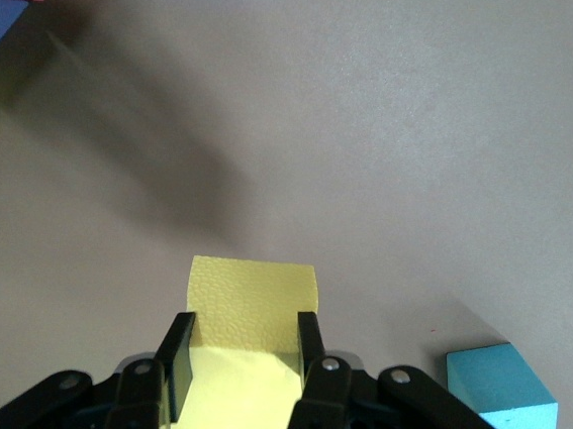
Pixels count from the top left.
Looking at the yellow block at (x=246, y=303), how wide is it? 5.3cm
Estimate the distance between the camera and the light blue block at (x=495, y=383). 31.5cm
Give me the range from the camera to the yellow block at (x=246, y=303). 16.2cm
